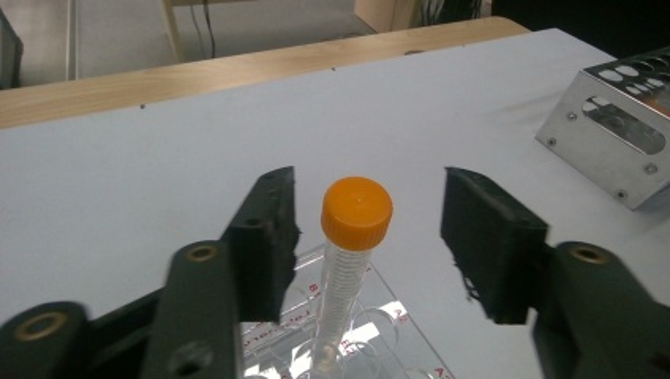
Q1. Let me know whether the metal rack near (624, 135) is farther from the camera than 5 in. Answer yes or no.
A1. Yes.

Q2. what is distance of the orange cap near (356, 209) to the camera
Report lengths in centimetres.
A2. Approximately 9.9 cm.

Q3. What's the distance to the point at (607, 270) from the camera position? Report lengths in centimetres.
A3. Approximately 6.3 cm.

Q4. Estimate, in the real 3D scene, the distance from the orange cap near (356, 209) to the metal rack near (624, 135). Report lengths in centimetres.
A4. Approximately 28.9 cm.

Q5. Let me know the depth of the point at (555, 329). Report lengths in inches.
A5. Approximately 2.6 in.

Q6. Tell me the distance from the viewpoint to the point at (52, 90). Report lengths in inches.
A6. Approximately 13.6 in.

